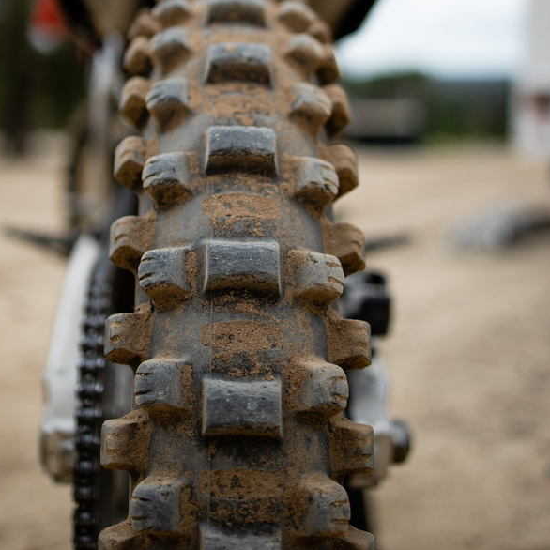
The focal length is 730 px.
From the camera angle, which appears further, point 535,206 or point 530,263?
point 535,206

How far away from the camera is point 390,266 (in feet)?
18.6

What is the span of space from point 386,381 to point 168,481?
0.53 meters

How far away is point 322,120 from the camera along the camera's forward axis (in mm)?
1128

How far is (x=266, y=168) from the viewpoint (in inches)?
40.3

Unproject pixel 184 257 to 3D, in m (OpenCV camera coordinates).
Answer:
(-0.12, -0.02, 0.94)

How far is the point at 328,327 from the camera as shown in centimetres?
97

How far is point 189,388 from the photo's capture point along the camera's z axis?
34.4 inches

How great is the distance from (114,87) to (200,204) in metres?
1.35

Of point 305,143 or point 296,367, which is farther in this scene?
point 305,143

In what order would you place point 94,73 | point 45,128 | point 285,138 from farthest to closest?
point 45,128 > point 94,73 > point 285,138

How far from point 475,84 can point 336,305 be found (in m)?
35.4

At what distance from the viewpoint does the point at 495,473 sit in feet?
7.62

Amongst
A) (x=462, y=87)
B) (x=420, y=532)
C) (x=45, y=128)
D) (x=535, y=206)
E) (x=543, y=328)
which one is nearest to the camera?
(x=420, y=532)

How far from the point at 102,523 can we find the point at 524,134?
6.27 m

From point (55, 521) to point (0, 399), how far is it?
1169 mm

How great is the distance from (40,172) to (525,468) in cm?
1310

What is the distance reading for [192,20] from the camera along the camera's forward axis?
130 centimetres

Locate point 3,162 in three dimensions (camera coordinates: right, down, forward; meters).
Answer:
(-5.97, -2.46, 15.98)

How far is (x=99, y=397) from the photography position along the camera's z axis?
115cm

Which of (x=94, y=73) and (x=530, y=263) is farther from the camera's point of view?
(x=530, y=263)

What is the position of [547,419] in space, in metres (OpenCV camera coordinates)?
(1.03, 0.54, 2.78)

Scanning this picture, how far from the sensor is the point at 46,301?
469 cm
